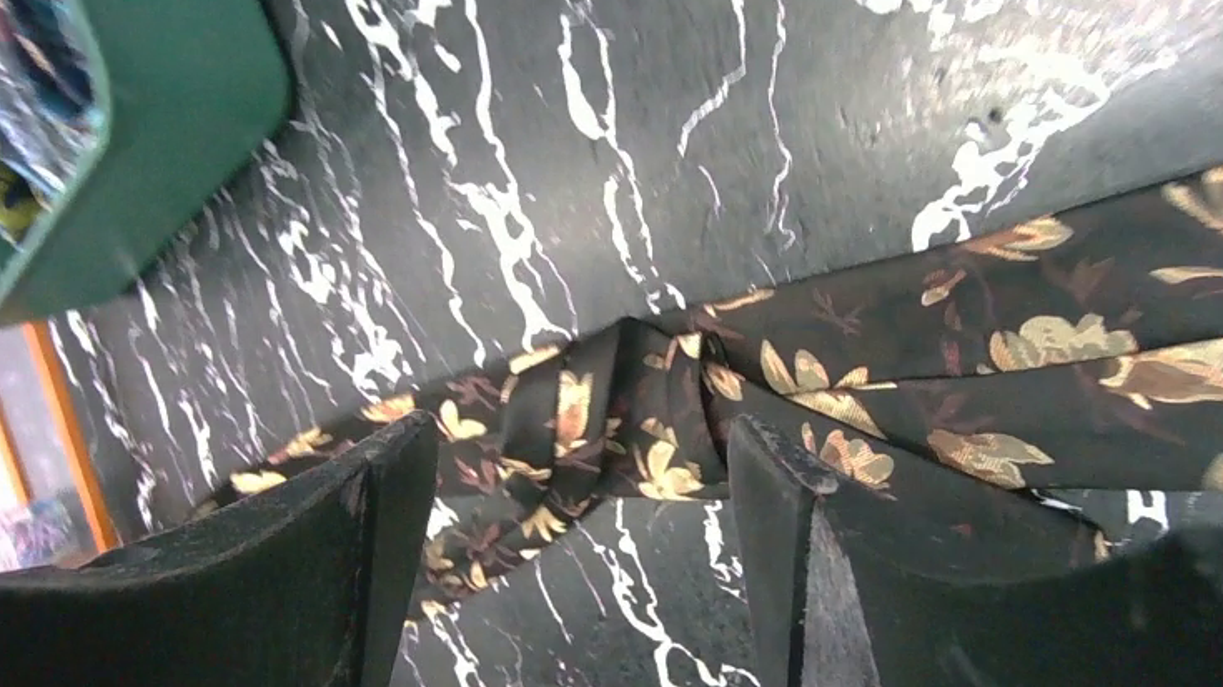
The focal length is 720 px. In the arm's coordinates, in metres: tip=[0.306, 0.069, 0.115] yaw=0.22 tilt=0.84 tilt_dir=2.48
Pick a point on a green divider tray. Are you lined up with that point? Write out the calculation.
Green divider tray: at (187, 67)
Going straight down, the gripper lands at: (764, 332)
Offset right in the picture ≈ -0.219 m
Offset up in the picture ≈ 0.087 m
Picture right, in the arm's axes = (cos(yaw), sin(yaw)) = (cos(0.22), sin(0.22)) = (0.976, 0.218)
Picture up, in the arm's axes = (-sin(yaw), cos(yaw)) = (-0.218, 0.976)
Move = offset right * picture right + offset up * picture up = -0.219 * (0.976, 0.218) + 0.087 * (-0.218, 0.976) = (-0.233, 0.037) m
Goal = tip + move = (0.306, 0.069) + (-0.233, 0.037) = (0.073, 0.106) m
Distance to move = sqrt((-0.233)^2 + 0.037^2) = 0.236 m
Lined up (within 0.02 m)? 0.236 >= 0.02, so no
